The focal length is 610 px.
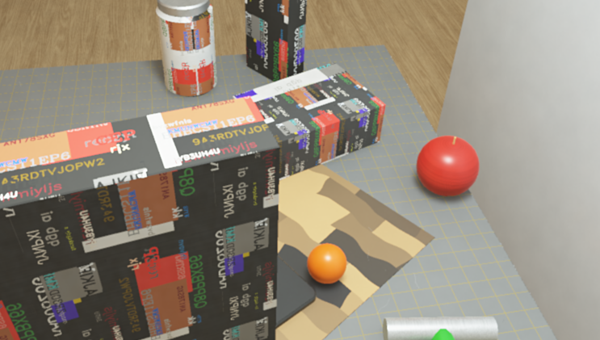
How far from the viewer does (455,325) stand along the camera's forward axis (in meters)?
0.598

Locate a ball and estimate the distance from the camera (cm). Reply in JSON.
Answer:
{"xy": [326, 263], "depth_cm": 63.4}

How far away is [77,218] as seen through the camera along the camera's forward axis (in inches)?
13.38

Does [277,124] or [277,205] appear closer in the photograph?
[277,205]

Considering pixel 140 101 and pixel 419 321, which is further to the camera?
pixel 140 101

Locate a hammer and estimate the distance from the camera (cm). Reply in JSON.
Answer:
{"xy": [440, 334], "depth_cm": 59.0}

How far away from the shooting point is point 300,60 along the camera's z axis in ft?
3.070

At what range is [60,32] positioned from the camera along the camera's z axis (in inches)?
93.97

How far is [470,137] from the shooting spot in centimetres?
109.1

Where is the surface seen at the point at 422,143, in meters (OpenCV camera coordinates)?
(0.174, -0.038, 0.856)

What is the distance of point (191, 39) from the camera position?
0.848 meters

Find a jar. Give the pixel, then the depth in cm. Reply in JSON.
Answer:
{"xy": [186, 39], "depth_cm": 84.7}

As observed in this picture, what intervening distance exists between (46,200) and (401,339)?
38.7 cm

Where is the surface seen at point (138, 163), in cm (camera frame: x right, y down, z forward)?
(-9.2, -0.4, 34.6)

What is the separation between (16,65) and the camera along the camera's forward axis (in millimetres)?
2202

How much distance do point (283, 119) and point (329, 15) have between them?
1912 mm

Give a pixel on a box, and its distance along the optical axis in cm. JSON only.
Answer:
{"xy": [321, 122], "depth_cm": 77.3}

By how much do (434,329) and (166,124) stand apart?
1.178 feet

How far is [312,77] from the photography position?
0.901 m

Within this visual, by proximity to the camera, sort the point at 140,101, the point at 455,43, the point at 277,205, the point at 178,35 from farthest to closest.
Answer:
the point at 455,43 > the point at 140,101 > the point at 178,35 > the point at 277,205

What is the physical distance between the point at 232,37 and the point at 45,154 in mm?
2132
